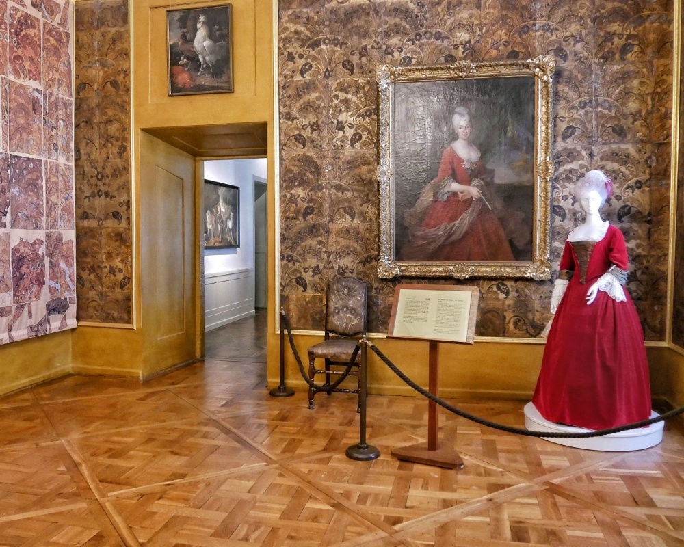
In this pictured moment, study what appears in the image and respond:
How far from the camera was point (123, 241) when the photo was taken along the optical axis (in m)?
6.06

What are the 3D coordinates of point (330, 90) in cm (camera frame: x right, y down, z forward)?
(-12, -182, 552)

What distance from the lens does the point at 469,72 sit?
518 cm

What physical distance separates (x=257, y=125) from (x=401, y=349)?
2742 mm

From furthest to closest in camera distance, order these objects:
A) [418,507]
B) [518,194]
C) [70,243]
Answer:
[70,243] > [518,194] > [418,507]

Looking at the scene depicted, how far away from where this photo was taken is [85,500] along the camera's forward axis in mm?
3182

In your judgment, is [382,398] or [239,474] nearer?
[239,474]

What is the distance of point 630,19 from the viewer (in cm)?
496

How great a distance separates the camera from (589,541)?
2740 mm

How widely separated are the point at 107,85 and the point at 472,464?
5.29 m

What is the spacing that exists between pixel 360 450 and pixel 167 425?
1677 mm

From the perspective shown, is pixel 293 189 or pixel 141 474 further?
pixel 293 189

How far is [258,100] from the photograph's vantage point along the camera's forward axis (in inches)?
223

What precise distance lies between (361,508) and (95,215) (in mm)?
4609

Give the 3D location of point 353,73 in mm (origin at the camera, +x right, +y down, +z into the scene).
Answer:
(118, -1972, 5473)

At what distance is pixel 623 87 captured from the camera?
197 inches

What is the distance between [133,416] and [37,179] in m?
2.66

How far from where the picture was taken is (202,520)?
2.94m

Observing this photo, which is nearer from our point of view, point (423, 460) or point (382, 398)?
point (423, 460)

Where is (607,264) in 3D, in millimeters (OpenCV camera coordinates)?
(2009, -70, 4207)

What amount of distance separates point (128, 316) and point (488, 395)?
389cm

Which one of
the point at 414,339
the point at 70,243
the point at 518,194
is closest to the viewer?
the point at 414,339

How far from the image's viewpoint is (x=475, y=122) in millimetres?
5203
